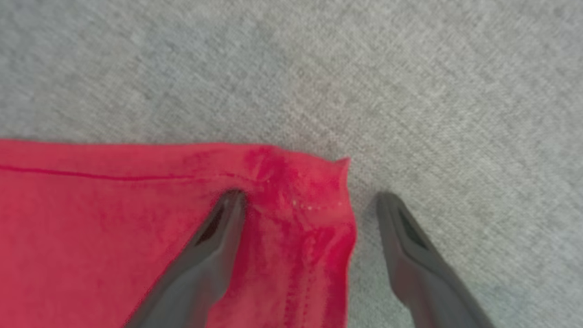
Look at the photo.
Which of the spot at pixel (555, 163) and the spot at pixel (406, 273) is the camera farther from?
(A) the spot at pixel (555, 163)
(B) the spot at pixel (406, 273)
A
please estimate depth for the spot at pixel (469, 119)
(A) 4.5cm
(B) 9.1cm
B
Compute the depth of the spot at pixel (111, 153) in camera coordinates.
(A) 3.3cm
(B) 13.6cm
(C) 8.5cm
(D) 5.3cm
C
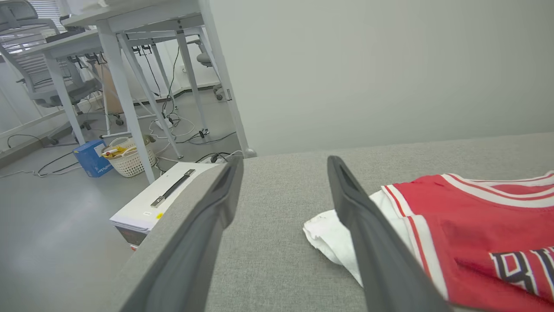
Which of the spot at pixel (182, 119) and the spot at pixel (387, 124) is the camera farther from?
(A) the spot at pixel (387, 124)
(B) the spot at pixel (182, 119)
B
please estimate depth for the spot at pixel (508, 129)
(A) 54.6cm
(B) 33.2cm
A
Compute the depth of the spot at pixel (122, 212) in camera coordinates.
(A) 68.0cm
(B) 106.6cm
A
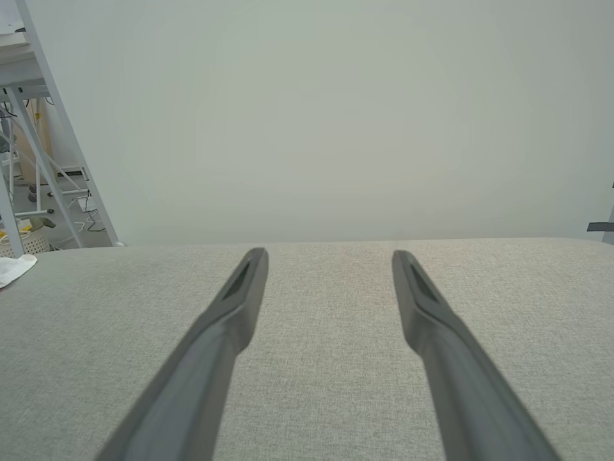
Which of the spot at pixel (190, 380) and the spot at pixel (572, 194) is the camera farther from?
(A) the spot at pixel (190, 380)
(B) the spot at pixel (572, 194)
B
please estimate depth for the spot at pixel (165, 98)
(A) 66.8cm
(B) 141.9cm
A
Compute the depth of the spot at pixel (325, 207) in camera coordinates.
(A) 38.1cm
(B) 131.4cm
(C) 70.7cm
C
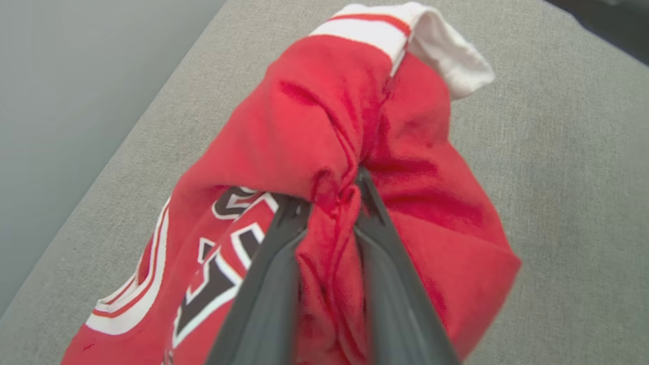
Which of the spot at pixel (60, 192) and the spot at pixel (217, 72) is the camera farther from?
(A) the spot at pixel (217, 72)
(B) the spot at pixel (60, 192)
B
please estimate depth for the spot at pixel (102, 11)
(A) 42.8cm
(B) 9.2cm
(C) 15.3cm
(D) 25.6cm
A
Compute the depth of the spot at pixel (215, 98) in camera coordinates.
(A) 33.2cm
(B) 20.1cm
A
